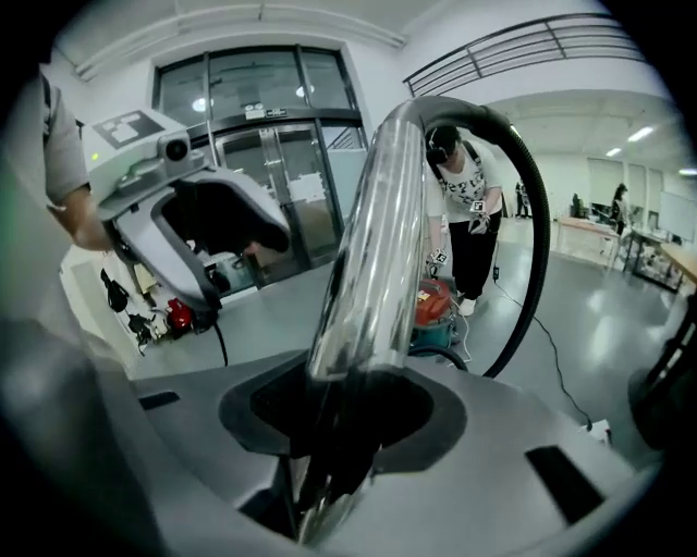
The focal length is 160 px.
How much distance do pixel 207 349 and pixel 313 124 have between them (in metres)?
3.586

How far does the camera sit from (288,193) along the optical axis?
242.5 cm

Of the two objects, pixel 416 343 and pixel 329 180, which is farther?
pixel 329 180

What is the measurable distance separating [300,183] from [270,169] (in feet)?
1.705

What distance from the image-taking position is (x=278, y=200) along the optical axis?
238.5 centimetres

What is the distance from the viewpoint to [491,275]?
4.936 feet

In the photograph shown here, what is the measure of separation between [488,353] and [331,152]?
3.402m

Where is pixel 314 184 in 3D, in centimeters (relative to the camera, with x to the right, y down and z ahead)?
(-48.3, -148.9, 257.8)

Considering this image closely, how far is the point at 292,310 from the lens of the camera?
1.785 meters

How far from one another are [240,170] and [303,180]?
100.8cm

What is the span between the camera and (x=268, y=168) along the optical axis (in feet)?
7.143

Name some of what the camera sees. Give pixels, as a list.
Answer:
- shiny chrome wand tube (371,251)
- black flexible hose (540,251)

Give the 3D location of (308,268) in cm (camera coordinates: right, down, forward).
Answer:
(-61.2, -7.2, 292.1)

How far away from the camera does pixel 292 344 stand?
1285 mm

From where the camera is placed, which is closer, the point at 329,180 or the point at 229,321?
the point at 229,321

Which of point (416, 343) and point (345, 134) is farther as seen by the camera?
point (345, 134)

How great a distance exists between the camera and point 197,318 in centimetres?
170.2

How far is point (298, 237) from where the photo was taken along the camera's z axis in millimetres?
2707
